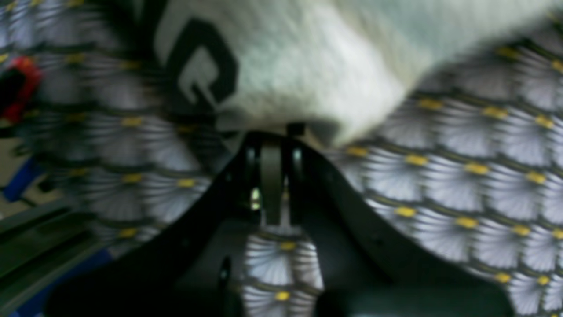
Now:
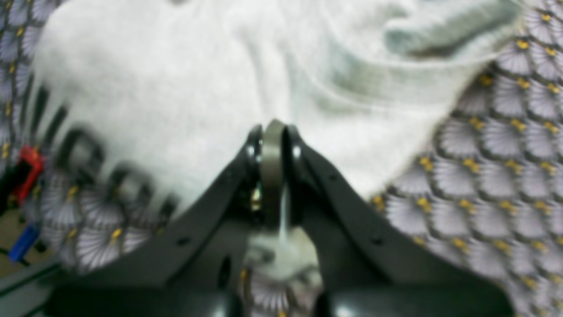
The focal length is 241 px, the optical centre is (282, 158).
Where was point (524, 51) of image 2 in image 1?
out of view
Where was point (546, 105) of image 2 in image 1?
out of view
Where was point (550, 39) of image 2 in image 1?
out of view
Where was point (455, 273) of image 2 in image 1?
on the gripper
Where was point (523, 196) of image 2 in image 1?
out of view
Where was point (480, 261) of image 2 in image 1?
out of view
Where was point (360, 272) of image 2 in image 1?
on the gripper
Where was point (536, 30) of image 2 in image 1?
out of view
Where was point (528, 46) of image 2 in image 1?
out of view
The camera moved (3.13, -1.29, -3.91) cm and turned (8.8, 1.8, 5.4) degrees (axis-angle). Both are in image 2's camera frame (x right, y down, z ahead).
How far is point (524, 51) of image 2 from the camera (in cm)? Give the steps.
Same point in image 1: out of view, so can't triangulate
Depth by eye ≈ 14.2 cm
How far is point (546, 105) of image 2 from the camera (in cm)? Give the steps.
Same point in image 1: out of view, so can't triangulate
Depth by eye ≈ 14.4 cm
